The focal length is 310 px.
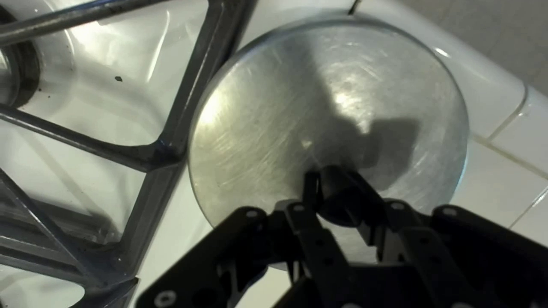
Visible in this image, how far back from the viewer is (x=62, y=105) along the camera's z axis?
8.09 inches

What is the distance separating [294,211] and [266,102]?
59 millimetres

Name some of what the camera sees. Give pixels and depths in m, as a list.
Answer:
- silver lid (326, 137): 0.163 m
- burner grate (167, 154): 0.190 m

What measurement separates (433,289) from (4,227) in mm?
260

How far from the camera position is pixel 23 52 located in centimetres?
17.3

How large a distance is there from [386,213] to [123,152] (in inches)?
5.39

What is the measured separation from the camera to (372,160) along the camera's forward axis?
0.168 meters

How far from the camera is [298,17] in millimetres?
166

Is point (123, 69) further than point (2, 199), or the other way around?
point (2, 199)

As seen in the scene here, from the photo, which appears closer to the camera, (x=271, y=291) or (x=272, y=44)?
(x=272, y=44)

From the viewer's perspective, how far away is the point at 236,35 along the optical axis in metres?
0.165

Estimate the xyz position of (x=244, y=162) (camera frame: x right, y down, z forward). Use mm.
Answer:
(-17, 4, 167)

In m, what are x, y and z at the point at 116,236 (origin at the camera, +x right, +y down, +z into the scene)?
(-0.127, 0.065, 0.250)

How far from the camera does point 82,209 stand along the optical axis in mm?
244

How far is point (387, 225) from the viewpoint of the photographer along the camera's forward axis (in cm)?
12.1

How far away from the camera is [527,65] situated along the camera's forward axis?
3.812ft

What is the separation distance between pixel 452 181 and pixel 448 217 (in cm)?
6.6
